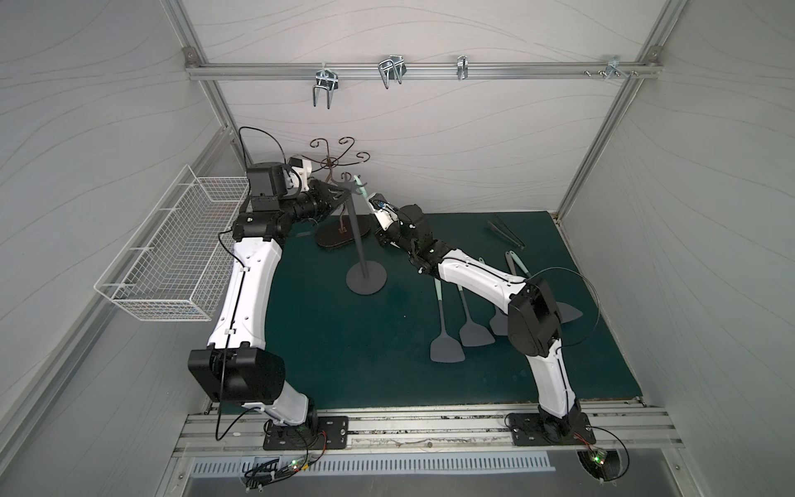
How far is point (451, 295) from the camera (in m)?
1.001
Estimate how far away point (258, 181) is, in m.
0.543
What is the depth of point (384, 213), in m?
0.745
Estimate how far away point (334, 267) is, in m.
1.059
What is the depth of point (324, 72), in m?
0.787
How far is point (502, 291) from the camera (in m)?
0.556
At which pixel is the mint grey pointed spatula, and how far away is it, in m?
(513, 255), 1.112 m
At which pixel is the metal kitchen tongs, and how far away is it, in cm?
(522, 244), 114.3 cm
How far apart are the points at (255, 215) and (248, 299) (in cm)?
15.1
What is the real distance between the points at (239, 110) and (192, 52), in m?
0.176
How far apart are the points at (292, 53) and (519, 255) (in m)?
0.956
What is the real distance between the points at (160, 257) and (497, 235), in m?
1.041
